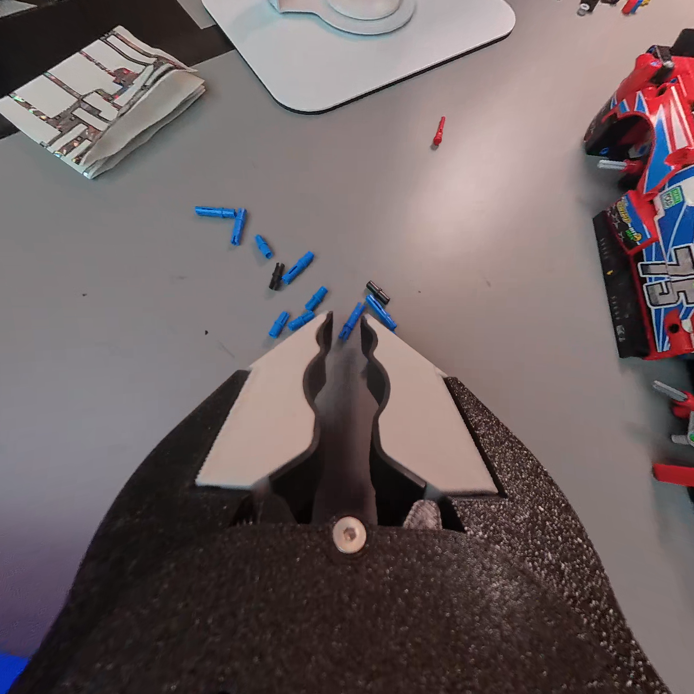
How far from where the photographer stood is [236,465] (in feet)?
0.221

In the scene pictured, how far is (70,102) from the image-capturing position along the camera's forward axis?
0.617 feet

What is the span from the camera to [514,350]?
0.166 metres

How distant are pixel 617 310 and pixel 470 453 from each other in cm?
17.1

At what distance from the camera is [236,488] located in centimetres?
6.3

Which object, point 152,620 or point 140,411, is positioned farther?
point 140,411

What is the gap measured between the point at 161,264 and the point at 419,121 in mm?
203

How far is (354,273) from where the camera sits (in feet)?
0.575

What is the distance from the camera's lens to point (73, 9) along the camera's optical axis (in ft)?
0.743

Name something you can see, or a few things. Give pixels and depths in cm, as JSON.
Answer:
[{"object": "grey desk", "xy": [469, 262], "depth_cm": 18.1}, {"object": "blue pin", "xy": [351, 321], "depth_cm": 16.3}]

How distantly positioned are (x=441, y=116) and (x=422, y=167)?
52 millimetres

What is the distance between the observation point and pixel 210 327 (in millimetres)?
161

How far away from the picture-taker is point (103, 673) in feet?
0.123

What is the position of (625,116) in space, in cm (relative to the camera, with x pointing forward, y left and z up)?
(18.1, -17.3, 14.3)

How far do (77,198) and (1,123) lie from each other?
8.4cm

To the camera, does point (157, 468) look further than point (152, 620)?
Yes

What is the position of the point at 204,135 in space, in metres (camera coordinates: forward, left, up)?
(0.199, 0.097, 0.144)

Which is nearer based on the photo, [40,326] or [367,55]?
[40,326]
